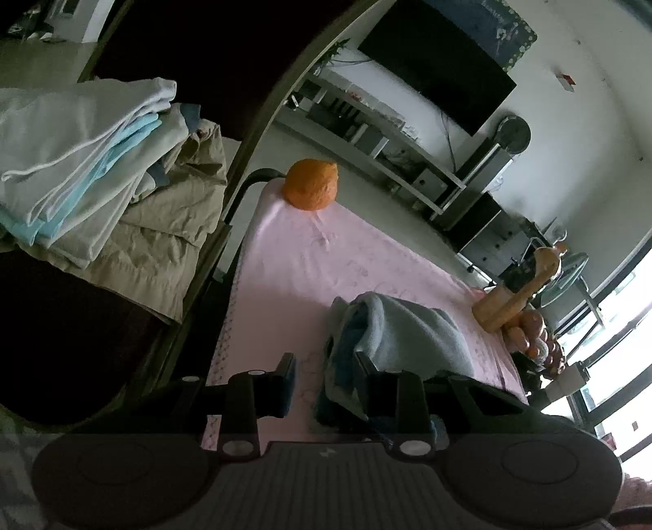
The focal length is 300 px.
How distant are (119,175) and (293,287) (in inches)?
9.85

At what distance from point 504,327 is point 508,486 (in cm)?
78.0

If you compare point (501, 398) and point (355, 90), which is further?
point (355, 90)

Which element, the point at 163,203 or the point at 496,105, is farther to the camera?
the point at 496,105

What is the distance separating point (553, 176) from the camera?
2.212 metres

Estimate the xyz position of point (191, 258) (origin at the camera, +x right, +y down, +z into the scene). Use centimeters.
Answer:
(-12.4, -2.7, 25.2)

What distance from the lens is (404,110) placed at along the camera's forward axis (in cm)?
204.6

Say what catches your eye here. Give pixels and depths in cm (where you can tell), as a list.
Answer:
- grey-blue knit garment [408, 330]: 29.5 cm
- dark red chair [61, 326]
- orange bottle [518, 294]: 61.6 cm

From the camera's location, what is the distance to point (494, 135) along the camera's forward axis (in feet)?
6.785

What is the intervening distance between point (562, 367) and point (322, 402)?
870 mm

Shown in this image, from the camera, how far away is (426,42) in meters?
1.609

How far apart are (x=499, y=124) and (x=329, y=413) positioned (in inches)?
105.84

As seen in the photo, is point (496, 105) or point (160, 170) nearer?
point (160, 170)

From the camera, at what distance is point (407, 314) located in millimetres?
306

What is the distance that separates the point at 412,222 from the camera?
7.441ft

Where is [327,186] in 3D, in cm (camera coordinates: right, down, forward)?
(-0.6, -17.2, 49.5)

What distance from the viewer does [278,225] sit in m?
0.456

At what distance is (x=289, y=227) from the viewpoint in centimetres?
47.2
